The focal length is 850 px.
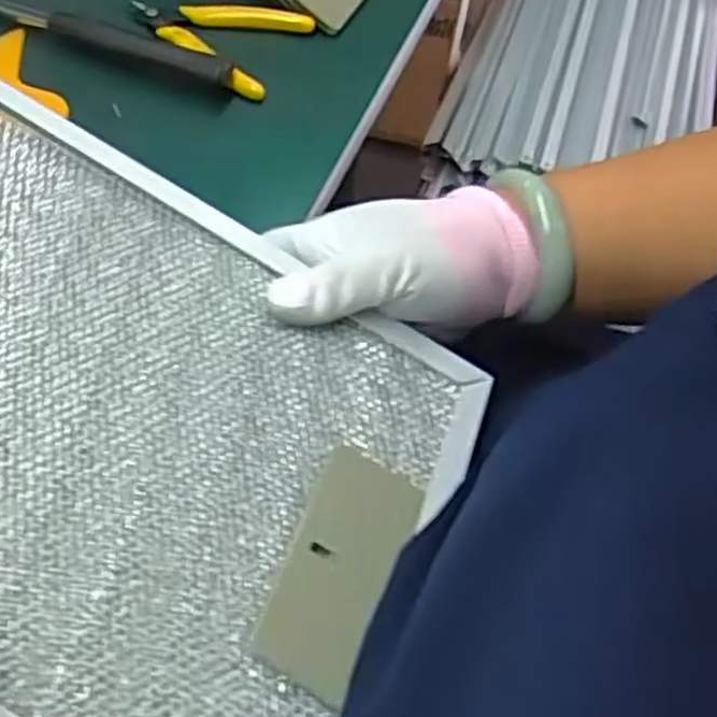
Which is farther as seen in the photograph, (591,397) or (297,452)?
(297,452)

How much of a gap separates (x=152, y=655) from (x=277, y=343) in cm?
13.1

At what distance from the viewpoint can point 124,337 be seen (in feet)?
1.19

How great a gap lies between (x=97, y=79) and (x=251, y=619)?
1.130ft

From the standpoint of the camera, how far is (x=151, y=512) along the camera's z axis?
32.3cm

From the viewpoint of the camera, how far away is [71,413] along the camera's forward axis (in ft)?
1.12

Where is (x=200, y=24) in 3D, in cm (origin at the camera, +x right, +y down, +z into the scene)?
(-10.4, -22.4, 53.6)

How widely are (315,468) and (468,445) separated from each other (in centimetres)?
6.5

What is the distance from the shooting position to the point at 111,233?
0.37m

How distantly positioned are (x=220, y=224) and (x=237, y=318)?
46 mm

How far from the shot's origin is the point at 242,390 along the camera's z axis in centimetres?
35.8

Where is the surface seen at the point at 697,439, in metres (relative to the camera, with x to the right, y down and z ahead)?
(0.079, 0.017, 0.235)

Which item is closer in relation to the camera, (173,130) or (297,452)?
(297,452)

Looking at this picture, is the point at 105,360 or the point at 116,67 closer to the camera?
the point at 105,360

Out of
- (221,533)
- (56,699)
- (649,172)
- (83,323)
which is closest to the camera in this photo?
(56,699)

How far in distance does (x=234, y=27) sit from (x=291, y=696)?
0.40 meters

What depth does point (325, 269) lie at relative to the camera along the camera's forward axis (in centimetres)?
36.9

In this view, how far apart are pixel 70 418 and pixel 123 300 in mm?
58

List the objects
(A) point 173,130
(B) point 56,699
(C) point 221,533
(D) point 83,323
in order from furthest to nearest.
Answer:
(A) point 173,130 → (D) point 83,323 → (C) point 221,533 → (B) point 56,699

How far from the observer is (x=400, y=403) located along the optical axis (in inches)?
14.87

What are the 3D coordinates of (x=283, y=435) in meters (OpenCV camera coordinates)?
(-0.032, 0.030, 0.354)

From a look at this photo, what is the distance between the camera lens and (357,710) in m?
0.31

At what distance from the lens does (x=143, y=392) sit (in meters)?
0.35
